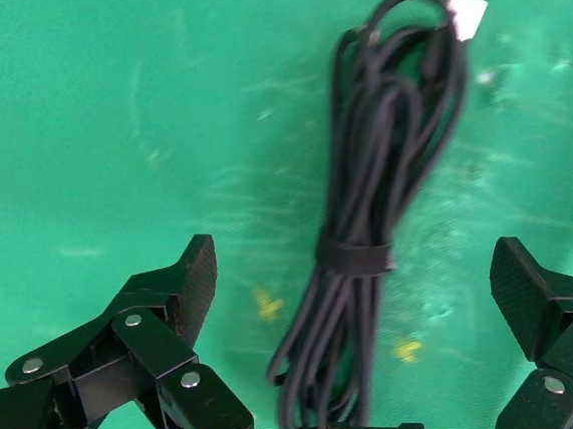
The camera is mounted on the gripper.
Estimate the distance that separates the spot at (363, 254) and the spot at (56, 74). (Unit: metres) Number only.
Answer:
0.140
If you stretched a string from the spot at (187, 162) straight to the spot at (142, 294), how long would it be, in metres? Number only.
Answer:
0.072
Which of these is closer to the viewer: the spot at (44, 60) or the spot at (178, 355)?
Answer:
spot at (178, 355)
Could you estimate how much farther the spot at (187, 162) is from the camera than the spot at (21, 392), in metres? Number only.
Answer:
0.092
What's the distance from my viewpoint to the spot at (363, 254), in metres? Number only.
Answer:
0.158
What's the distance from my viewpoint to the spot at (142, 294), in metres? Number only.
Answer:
0.123
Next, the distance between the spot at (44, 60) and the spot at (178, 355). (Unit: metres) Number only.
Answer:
0.145
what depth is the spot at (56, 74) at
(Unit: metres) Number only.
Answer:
0.183
